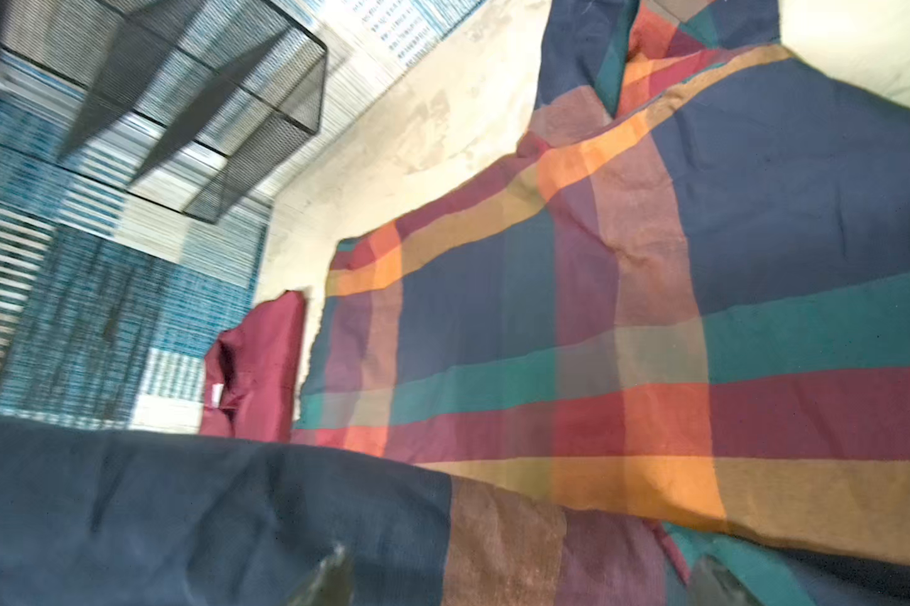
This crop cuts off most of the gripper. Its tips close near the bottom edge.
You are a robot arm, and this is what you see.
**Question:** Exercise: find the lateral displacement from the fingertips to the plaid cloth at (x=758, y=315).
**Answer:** right: 117 mm

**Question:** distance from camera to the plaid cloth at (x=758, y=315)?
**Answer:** 203 mm

